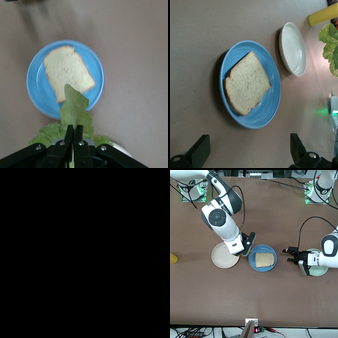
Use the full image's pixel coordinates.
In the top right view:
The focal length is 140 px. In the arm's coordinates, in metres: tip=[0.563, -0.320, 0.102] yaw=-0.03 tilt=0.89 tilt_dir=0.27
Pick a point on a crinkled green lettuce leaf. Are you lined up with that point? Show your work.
Crinkled green lettuce leaf: at (335, 47)
Going straight down, the gripper lands at: (206, 128)
Error right in the picture ≈ 0.371 m
Error up in the picture ≈ 0.224 m
Picture right, in the arm's axes = (cos(yaw), sin(yaw)) = (cos(-0.03), sin(-0.03)) = (1.000, -0.030)
Picture up, in the arm's axes = (-sin(yaw), cos(yaw)) = (0.030, 1.000)
Move = error right × picture right + error up × picture up = 0.371 × (1.000, -0.030) + 0.224 × (0.030, 1.000) = (0.378, 0.213) m
Goal = tip + move = (0.563, -0.320) + (0.378, 0.213) = (0.941, -0.107) m
Length of the move = √(0.378² + 0.213²) = 0.434 m
Lined up (within 0.02 m)? 0.434 ≥ 0.02, so no
